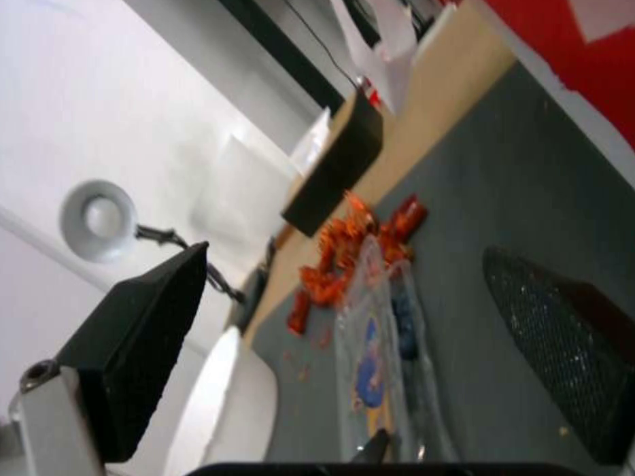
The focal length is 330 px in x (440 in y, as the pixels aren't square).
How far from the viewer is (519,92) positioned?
341mm

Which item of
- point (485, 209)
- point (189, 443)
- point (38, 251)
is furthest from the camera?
point (38, 251)

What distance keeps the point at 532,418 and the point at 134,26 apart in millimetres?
835

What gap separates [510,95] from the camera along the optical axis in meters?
0.352

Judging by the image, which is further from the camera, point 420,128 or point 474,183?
point 420,128

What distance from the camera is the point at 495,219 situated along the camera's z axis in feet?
0.978

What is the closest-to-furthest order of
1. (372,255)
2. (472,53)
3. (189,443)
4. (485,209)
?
(485,209) → (372,255) → (472,53) → (189,443)

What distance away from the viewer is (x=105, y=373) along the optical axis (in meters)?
0.066

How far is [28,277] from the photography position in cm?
110.4

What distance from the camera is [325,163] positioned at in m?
0.602

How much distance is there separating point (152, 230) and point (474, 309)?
766 millimetres

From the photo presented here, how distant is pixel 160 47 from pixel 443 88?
59.3cm

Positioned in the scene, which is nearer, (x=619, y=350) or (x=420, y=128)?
(x=619, y=350)

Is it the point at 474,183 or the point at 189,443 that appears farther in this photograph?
the point at 189,443

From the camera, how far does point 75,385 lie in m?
0.064

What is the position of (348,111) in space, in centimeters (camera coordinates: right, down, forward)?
(5.5, -16.7, 58.5)

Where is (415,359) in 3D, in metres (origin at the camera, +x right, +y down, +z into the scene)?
(0.092, 0.085, 0.308)

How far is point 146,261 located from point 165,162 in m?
0.370

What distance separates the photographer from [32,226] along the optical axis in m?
1.129

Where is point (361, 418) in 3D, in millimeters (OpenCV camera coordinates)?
(39, 121, 294)

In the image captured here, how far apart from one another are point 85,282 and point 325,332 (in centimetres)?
112.6

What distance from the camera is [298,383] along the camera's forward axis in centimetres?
48.0

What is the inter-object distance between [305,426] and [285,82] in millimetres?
711
